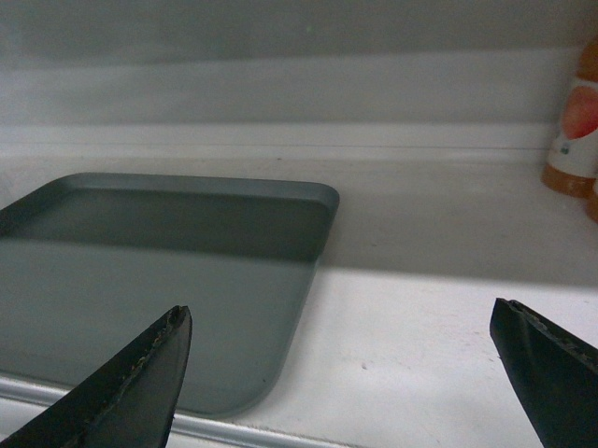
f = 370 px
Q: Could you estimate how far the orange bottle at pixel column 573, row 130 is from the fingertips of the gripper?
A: 360 mm
